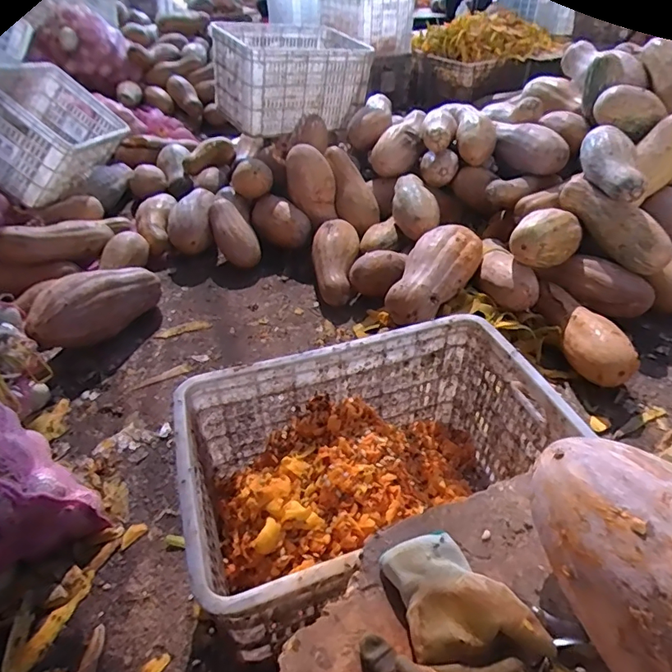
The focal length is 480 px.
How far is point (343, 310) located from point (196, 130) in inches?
57.41

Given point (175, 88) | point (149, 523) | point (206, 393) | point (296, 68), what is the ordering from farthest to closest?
point (175, 88), point (296, 68), point (149, 523), point (206, 393)

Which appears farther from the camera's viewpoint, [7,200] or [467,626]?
[7,200]

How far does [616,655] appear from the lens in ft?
1.146

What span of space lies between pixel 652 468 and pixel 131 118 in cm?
213.3

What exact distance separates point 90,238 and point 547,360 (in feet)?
3.994

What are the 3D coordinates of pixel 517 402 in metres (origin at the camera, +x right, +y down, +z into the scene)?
(0.290, 0.107, 0.763)

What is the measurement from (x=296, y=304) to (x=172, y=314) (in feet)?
1.066

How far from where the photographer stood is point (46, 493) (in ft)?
2.457

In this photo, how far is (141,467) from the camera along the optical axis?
92.9cm

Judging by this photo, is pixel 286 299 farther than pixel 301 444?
Yes

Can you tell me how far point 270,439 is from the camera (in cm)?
81.2

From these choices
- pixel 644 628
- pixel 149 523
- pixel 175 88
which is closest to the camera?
pixel 644 628

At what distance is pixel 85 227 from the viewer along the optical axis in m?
1.298

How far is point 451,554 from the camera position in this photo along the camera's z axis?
0.465m

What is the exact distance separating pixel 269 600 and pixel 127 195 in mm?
1491

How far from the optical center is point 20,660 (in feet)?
2.239

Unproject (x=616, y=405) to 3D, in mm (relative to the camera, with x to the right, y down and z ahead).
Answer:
(602, 149, 1023)

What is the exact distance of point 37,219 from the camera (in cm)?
135.3

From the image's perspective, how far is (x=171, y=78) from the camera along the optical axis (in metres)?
2.178

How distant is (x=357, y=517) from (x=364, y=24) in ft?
7.791

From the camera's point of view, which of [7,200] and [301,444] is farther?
[7,200]

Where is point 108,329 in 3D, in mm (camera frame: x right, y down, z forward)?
(-537, -16, 1123)
